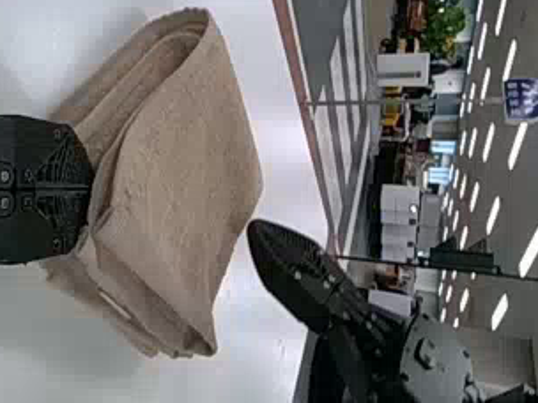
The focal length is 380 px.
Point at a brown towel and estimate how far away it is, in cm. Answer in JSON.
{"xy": [156, 114], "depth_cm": 22.0}
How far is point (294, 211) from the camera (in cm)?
63.7
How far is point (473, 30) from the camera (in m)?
9.676
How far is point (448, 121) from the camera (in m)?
8.298
